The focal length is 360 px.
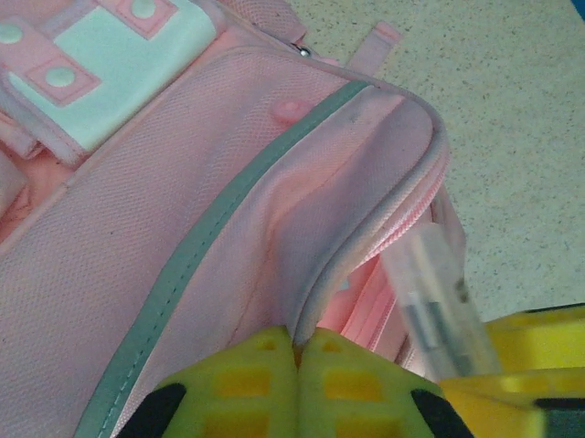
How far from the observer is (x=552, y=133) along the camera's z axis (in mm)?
376

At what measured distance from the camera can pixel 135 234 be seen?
13.9cm

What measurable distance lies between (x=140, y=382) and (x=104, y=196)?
0.243ft

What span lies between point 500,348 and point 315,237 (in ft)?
0.347

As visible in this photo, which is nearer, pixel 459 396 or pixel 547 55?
pixel 459 396

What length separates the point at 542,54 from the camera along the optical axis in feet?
1.305

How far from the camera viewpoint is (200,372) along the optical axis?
6.7 centimetres

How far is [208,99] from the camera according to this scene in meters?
0.162

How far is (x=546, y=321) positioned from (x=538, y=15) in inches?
16.80

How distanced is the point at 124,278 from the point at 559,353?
0.561ft

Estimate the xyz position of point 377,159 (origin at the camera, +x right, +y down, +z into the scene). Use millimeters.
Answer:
(27, -18, 111)

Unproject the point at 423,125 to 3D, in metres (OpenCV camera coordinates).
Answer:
(0.043, -0.030, 0.115)

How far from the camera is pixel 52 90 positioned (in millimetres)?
163

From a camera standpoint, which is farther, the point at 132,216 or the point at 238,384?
the point at 132,216

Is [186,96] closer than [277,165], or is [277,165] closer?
[277,165]

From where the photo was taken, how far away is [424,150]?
0.356ft

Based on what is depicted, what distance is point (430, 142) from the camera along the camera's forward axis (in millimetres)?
110
